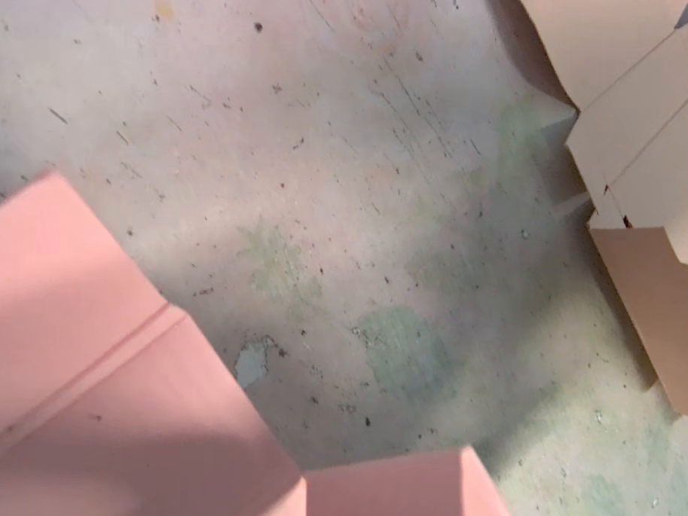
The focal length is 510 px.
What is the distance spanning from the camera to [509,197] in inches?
9.48

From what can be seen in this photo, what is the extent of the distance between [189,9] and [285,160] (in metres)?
0.055

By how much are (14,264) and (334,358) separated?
0.373 ft

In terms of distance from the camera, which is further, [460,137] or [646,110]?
[646,110]

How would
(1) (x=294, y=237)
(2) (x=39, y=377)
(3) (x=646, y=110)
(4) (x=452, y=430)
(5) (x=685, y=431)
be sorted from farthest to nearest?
(3) (x=646, y=110) → (5) (x=685, y=431) → (4) (x=452, y=430) → (1) (x=294, y=237) → (2) (x=39, y=377)

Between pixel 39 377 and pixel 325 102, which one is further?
pixel 325 102

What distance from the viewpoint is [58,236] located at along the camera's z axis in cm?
7.9

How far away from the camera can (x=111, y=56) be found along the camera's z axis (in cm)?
14.2

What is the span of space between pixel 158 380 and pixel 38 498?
1.16 inches

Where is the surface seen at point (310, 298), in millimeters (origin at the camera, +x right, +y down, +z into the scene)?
(-12, 13, 171)

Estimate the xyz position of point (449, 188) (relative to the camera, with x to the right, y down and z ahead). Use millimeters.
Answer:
(42, -26, 219)

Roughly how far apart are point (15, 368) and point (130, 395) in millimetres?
22

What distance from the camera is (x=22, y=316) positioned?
8.1 centimetres

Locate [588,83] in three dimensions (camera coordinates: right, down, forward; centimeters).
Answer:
(12.8, -8.6, 29.1)

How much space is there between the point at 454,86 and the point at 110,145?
0.151 metres

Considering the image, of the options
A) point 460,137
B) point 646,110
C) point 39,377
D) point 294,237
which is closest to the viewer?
point 39,377

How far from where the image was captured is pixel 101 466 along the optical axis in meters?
0.094

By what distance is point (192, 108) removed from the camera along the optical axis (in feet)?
0.509

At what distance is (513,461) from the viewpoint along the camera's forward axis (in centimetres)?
21.9

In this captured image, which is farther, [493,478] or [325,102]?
[493,478]

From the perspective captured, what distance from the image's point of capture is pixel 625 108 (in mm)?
309

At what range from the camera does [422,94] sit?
0.713 feet

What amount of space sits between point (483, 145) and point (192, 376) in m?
0.176
